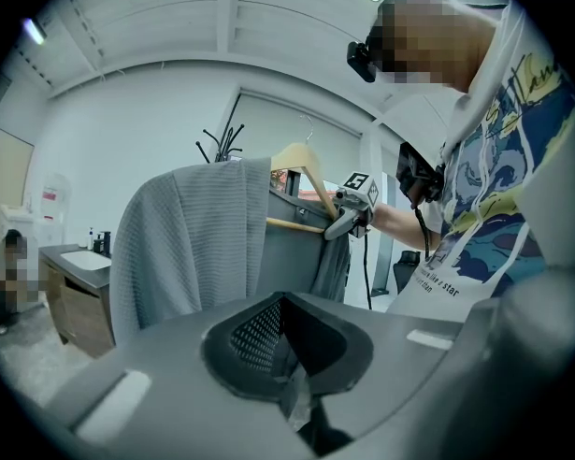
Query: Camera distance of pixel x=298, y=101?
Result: Approx. 120.0 cm
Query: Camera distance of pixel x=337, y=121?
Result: Approx. 139.3 cm
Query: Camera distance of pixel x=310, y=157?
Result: Approx. 25.3 cm
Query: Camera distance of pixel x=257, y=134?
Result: Approx. 116.0 cm
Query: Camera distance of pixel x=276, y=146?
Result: Approx. 121.3 cm
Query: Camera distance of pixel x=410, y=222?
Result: Approx. 32.4 cm
